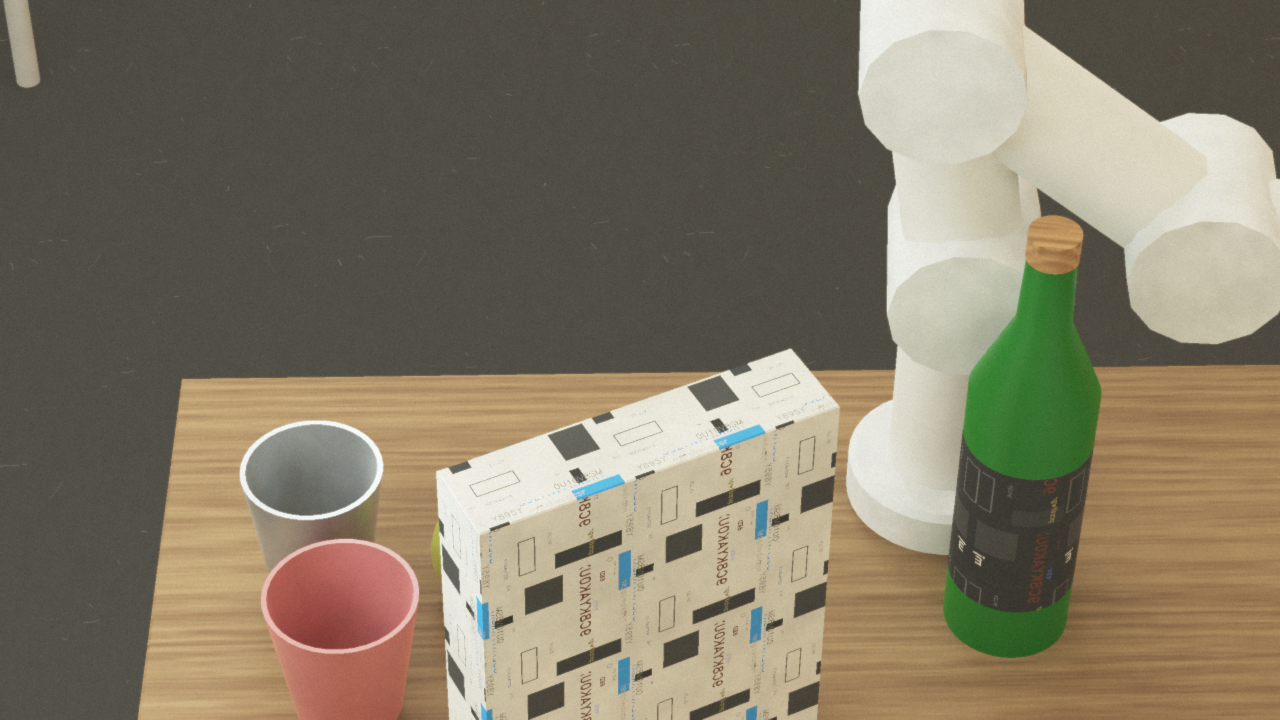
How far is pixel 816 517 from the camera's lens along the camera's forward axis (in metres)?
1.580

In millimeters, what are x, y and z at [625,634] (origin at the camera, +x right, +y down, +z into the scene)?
(-8, 147, 1564)

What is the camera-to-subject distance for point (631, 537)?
1517mm

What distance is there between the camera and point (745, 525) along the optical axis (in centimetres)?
155.5

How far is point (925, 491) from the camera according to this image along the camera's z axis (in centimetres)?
182.6

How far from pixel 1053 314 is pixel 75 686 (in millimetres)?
1476

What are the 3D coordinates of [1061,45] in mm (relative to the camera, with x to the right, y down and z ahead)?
(522, -389, 3626)

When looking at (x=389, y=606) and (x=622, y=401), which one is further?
(x=622, y=401)

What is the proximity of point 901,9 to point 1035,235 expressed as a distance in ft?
0.472

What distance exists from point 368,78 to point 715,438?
2.118m

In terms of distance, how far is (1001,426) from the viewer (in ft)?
5.417

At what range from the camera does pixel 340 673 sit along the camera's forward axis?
1659mm

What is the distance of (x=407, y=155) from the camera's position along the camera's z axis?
11.318ft

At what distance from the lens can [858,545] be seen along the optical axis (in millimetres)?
1839

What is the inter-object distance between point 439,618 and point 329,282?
59.99 inches

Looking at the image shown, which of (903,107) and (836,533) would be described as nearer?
(903,107)

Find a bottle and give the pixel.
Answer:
(1025, 462)

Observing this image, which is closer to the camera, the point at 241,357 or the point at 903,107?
the point at 903,107
